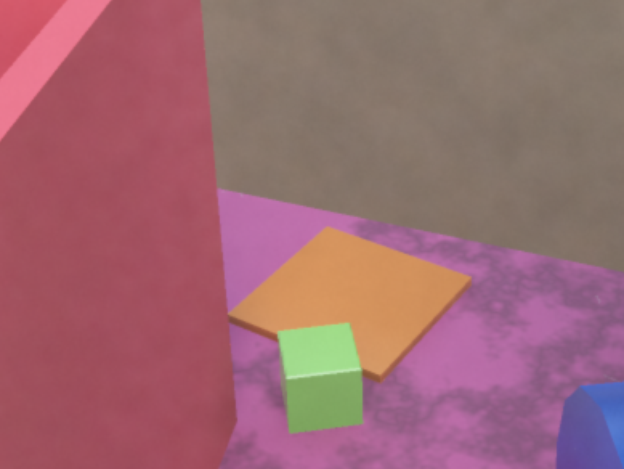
- Estimate the distance from the camera to the cube seen at 320,378. (Unit: inches)
= 21.4
- Do you think the surface at 618,397 or the tile seen at 356,294 is closer to the camera?
= surface at 618,397
- Which one is more in the foreground, the surface at 101,37 or the surface at 490,113?
= surface at 101,37
- Depth reading at the surface at 300,397? (Unit: inches)
= 21.5
- If I drew a straight line from the cube seen at 320,378 to the surface at 490,113, how long would it be? (Unit: inches)
= 17.7
- I need to know which is nearer the camera, the surface at 201,450 or the surface at 228,241.
= surface at 201,450
